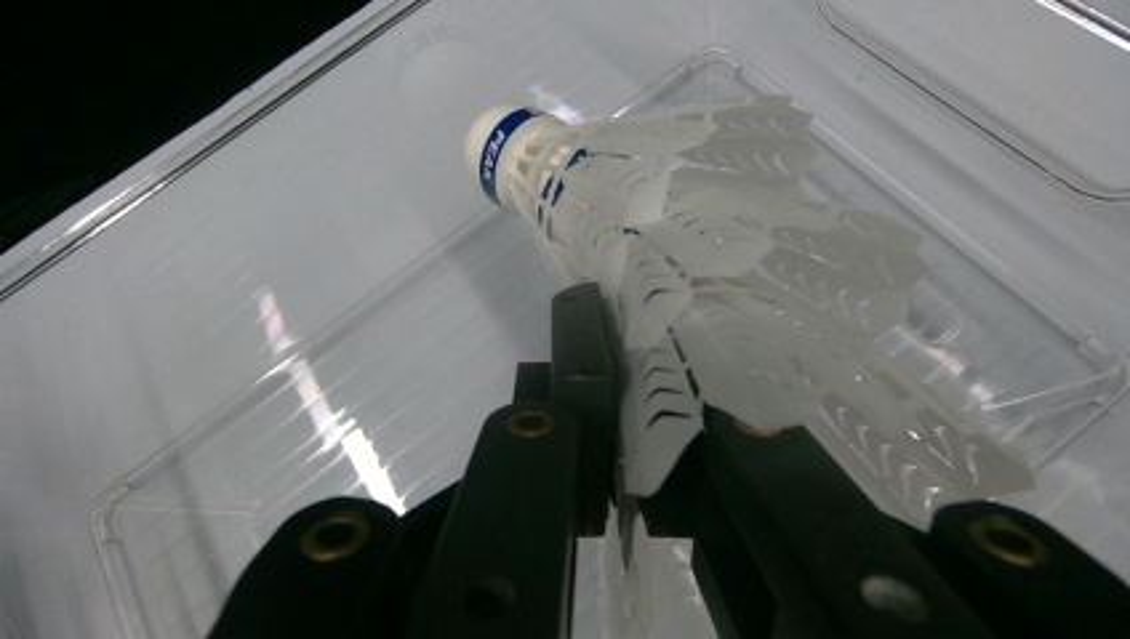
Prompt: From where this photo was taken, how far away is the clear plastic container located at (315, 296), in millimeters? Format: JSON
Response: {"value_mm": 195}

